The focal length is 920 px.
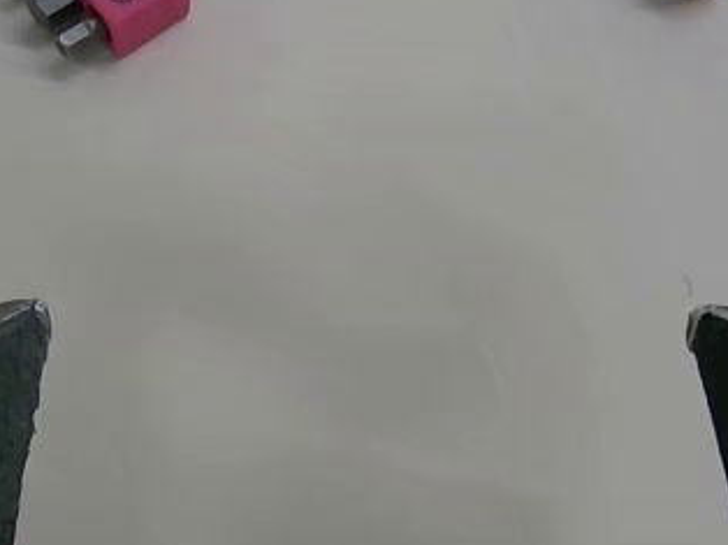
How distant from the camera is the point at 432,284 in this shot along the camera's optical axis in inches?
5.15

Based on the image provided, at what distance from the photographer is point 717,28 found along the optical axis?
0.530 ft

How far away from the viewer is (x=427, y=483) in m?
0.115

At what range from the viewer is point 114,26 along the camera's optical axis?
14.1 centimetres

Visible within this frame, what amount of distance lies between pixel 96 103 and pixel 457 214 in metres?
0.058

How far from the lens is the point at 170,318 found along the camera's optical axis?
12.4 centimetres

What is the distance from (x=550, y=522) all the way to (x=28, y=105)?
0.324 ft

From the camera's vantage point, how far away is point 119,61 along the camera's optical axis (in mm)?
146

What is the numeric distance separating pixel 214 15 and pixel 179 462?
0.250 ft

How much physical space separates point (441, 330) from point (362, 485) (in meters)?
0.025

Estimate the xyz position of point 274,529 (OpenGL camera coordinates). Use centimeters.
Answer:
(-1.1, -3.2, -11.0)

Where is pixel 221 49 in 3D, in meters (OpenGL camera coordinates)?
(-0.023, 0.035, -0.148)

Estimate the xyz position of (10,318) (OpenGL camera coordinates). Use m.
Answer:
(-0.034, -0.004, -0.086)

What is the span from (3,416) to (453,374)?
6.1 centimetres

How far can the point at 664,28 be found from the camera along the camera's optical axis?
0.160m

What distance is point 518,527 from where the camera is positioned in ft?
0.364

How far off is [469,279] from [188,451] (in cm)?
4.7

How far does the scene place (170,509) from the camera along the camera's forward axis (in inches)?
4.25
